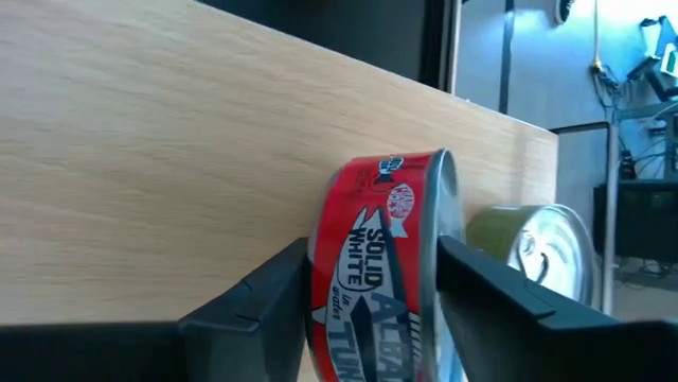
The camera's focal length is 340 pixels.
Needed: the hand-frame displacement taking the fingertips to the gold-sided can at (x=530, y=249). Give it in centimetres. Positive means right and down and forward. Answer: [+8.2, +3.1, +5.3]
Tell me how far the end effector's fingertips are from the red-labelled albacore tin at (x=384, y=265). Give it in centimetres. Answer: 3.0
